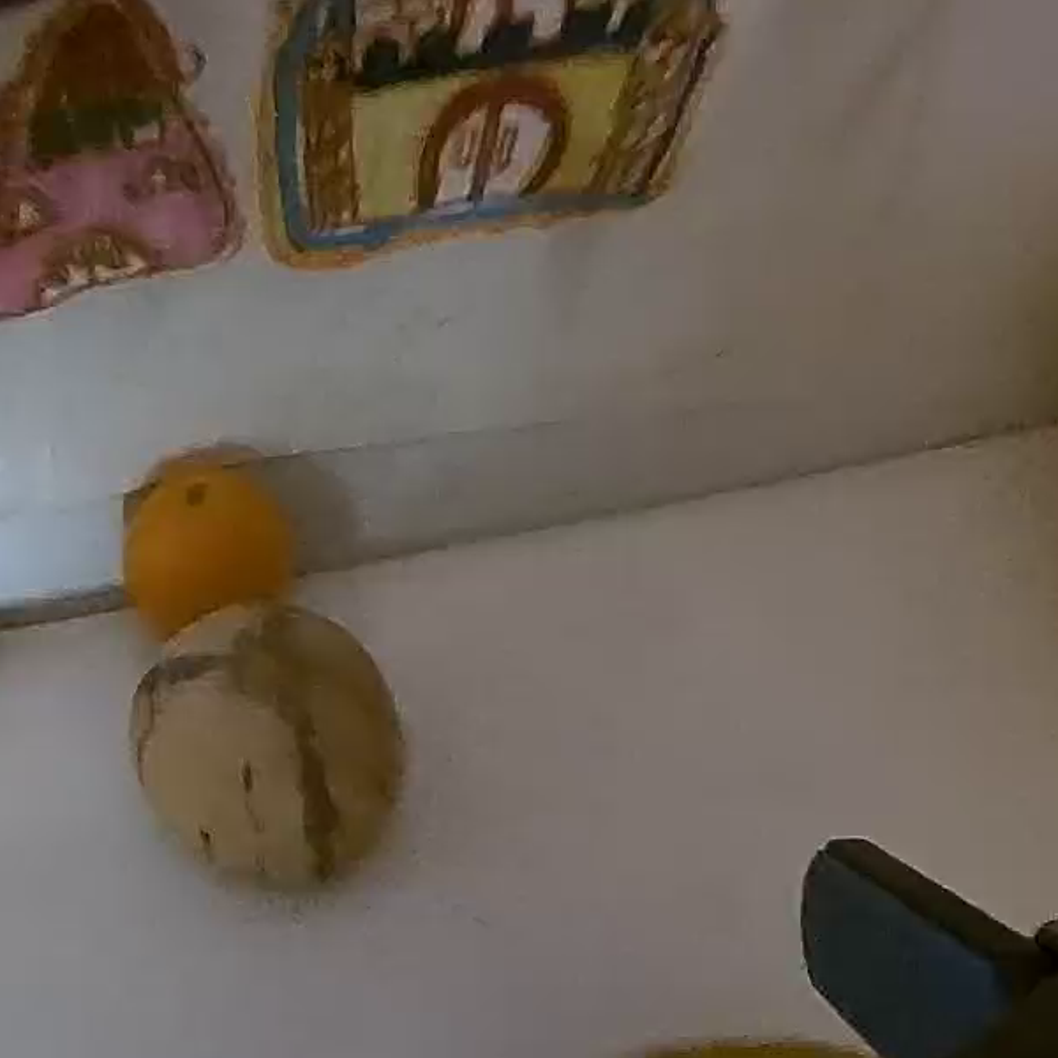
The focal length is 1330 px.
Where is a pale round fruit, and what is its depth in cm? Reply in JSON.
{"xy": [260, 732], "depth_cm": 21.8}
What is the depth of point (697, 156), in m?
0.24
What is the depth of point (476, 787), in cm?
25.4
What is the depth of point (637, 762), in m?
0.26
